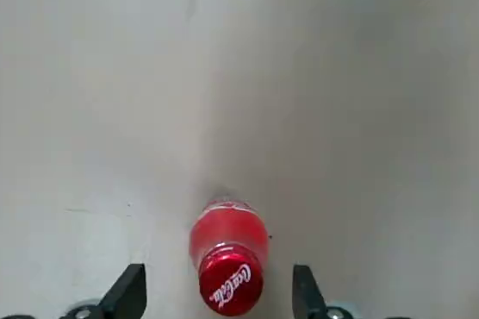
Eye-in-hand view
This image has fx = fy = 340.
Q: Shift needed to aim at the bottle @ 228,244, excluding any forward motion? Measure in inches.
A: right 0.2 inches, up 0.7 inches
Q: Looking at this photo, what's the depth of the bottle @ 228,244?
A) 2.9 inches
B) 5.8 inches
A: B
